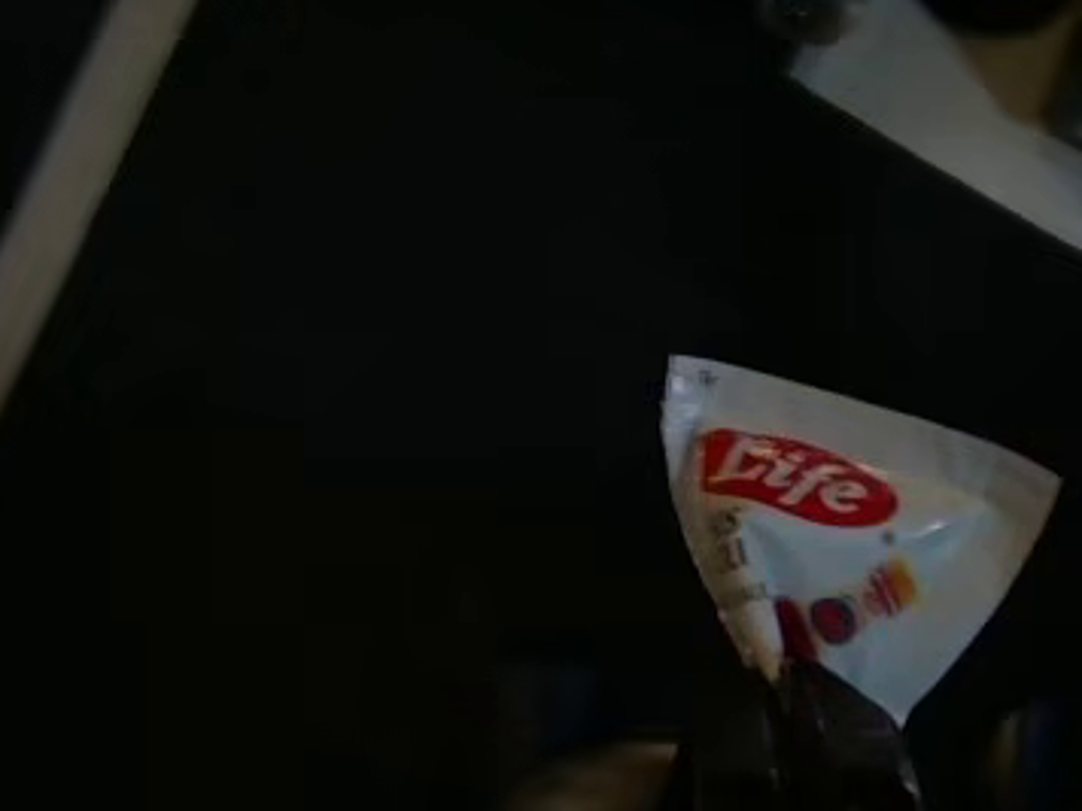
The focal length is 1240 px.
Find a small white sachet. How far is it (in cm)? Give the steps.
Position in the image: (843, 536)
Edge pixels: (670, 485), (1002, 603)
Size in pixels = √((1002 - 670)² + (603 - 485)²) = 352 px
Real size ≈ 3.6 cm
Distance from the camera = focal length · real size / size in pixels = 1240 · 3.6 / 352 = 12.7 cm
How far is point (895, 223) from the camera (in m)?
0.59
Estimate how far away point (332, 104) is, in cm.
53.8
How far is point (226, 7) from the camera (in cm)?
52.9
